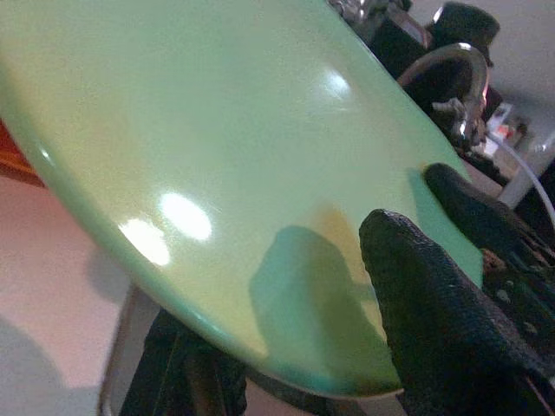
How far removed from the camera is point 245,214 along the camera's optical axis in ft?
0.290

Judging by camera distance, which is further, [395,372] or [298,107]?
[298,107]

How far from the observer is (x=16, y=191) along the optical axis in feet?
0.841

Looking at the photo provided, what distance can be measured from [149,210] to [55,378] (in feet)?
0.487

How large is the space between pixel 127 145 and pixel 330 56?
15.9 centimetres

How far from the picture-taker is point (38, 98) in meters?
0.061

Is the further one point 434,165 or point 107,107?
point 434,165

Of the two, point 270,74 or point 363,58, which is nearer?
point 270,74

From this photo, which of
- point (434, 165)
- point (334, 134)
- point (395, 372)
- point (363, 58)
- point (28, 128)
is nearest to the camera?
point (28, 128)

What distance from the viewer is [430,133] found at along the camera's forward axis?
0.751ft

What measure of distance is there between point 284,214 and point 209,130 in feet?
0.101

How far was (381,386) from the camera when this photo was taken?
0.082m

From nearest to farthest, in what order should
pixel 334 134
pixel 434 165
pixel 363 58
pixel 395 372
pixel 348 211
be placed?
pixel 395 372 < pixel 348 211 < pixel 334 134 < pixel 434 165 < pixel 363 58

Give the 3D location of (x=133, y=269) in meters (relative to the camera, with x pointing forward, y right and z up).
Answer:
(0.062, -0.026, -0.009)

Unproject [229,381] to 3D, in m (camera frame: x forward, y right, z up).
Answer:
(0.067, -0.010, -0.032)

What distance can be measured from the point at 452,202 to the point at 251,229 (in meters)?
0.128

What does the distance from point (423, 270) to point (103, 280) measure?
0.721 ft

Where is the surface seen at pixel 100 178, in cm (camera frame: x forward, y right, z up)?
(6.2, -3.2, 0.7)

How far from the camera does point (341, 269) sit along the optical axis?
0.101 metres

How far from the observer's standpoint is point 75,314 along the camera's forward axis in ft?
0.650

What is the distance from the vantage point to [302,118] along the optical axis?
13.5cm

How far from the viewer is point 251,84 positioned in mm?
122

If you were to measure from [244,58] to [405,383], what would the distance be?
11.5 cm
